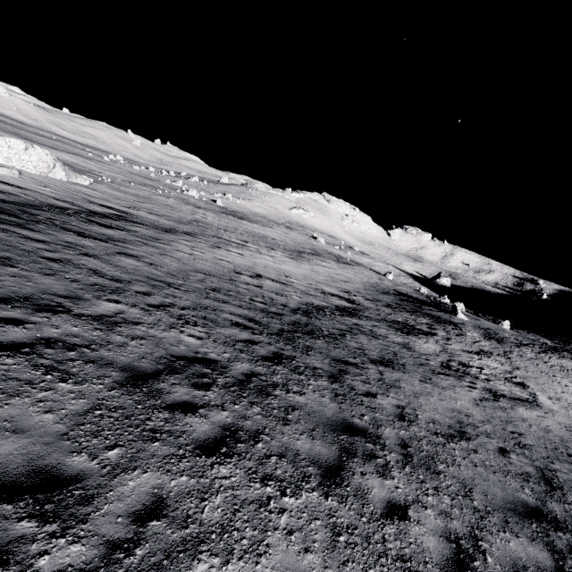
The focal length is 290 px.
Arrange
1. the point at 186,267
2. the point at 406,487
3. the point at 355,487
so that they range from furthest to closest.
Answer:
the point at 186,267
the point at 406,487
the point at 355,487

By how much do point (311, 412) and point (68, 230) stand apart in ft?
46.0

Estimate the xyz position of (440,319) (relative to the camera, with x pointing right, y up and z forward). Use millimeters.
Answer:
(14344, -3118, 26609)

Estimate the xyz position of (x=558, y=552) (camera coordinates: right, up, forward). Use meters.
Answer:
(5.10, -5.00, 5.36)

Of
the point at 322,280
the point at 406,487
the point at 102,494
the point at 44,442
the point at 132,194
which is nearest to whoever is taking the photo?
the point at 102,494

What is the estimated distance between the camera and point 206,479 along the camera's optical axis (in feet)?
13.5

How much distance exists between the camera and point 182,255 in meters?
17.3

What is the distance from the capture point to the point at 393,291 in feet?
117

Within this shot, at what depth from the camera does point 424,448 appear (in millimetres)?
7141

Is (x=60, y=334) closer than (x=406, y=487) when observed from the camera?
No

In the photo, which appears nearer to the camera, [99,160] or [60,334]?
[60,334]

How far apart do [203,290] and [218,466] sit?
9.13m

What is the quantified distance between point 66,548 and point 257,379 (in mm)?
4808

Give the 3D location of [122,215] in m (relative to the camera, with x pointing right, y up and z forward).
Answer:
(-12.36, 5.32, 21.67)

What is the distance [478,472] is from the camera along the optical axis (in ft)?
22.9

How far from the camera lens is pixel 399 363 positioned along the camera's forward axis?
13.1m

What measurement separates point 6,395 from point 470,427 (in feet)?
38.5

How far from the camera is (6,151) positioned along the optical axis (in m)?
22.3

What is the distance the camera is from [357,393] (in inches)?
341

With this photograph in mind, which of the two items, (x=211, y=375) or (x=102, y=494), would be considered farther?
(x=211, y=375)

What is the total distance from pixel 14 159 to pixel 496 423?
35206 mm

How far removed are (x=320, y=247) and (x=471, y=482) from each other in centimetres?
5218

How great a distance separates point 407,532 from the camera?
4.55 m
